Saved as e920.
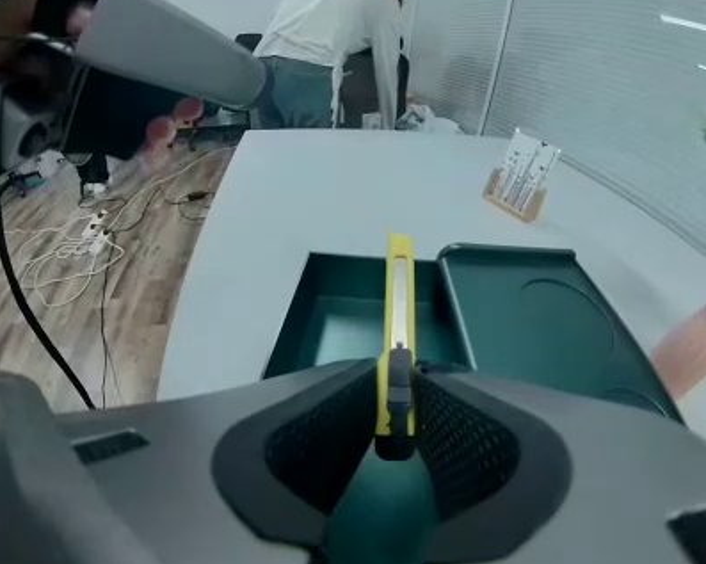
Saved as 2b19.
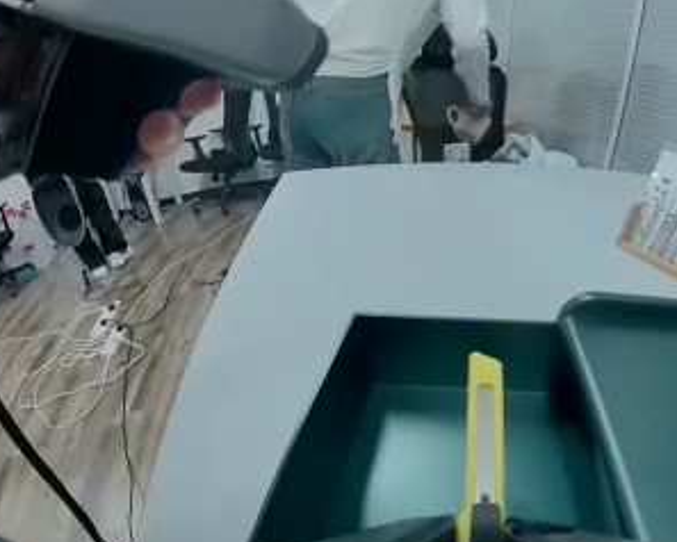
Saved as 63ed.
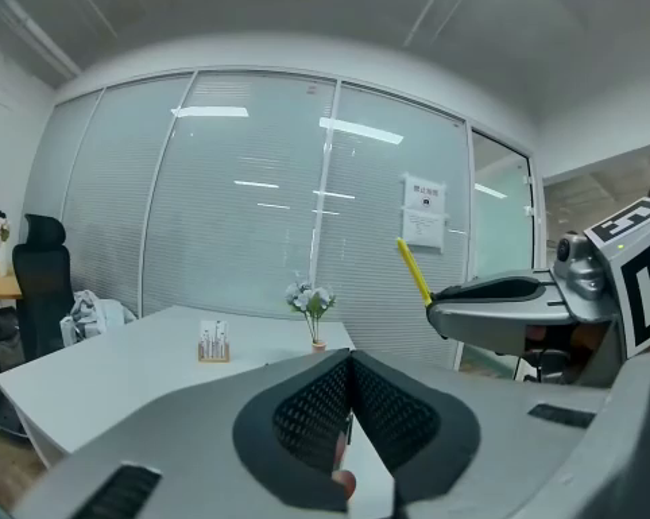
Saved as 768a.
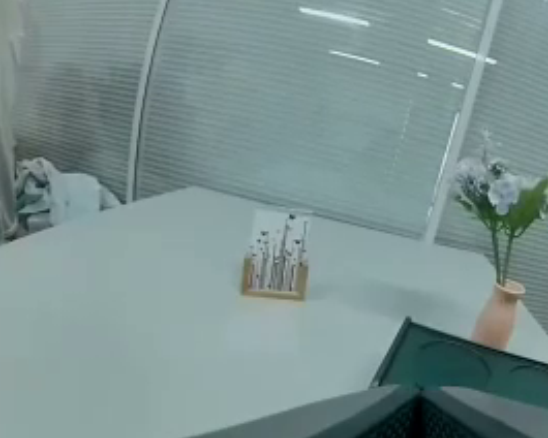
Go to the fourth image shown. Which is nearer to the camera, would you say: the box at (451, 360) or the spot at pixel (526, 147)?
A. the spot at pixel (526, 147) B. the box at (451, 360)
B. the box at (451, 360)
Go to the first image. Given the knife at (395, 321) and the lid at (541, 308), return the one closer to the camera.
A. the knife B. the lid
A. the knife
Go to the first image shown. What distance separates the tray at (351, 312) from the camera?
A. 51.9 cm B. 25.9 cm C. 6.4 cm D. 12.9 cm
B. 25.9 cm
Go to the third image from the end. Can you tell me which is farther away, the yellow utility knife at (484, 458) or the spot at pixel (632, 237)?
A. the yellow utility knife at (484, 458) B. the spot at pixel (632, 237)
B. the spot at pixel (632, 237)
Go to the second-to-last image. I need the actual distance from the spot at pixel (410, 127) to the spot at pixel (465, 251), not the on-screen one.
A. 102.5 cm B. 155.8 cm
A. 102.5 cm
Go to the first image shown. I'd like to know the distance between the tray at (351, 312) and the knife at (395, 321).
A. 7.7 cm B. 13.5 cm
B. 13.5 cm
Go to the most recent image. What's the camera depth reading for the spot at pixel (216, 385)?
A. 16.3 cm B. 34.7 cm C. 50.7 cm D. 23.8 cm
B. 34.7 cm
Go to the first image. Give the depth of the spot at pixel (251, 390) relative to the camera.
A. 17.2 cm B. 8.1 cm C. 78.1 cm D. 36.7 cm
B. 8.1 cm
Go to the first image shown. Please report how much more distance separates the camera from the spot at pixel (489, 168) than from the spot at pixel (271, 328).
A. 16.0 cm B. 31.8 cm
B. 31.8 cm
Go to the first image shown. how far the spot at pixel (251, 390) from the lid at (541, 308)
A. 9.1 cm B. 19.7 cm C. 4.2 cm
B. 19.7 cm
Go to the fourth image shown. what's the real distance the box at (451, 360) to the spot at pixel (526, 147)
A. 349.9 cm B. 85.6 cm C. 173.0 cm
B. 85.6 cm
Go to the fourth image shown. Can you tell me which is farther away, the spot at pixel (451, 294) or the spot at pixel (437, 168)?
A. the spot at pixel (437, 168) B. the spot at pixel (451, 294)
A. the spot at pixel (437, 168)
